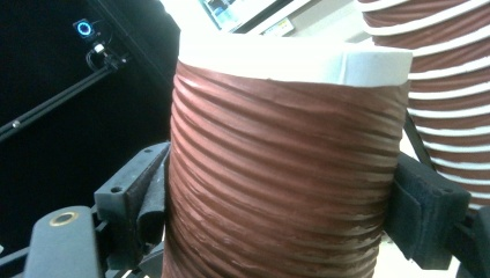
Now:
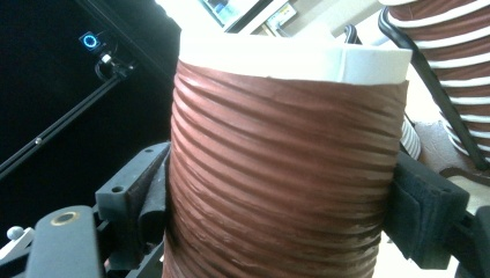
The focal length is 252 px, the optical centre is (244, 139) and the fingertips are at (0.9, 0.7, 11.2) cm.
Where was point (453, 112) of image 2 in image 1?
[410, 124]
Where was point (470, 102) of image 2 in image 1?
[427, 115]
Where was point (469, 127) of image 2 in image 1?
[423, 139]
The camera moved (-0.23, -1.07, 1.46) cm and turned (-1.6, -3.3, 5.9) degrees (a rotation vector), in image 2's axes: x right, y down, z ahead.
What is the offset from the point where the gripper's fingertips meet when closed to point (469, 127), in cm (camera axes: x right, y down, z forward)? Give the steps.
Match in image 1: (423, 139)
Lens distortion: small
Corrected for the turn = (423, 139) rotated by (1.6, 3.3, -5.9) degrees = (445, 112)
Shift in x = 445 - 469 = -24 px
Pixels from centre = 445 - 244 = 201 px
Depth = (focal length * move right - pixels from centre * move ahead) / shift = (252 * (-0.23) - 201 * 1.46) / (-24) = (-57.96 - 293.46) / (-24) = -351.42 / (-24) = 14.6 cm
Right of the camera: about 13.2 cm
Down from the camera: about -0.7 cm
Offset = (right, down, depth) - fingertips = (13.2, -0.7, 14.6) - (0.9, 0.7, 11.2) = (12.3, -1.4, 3.4) cm
Between the fingers? no
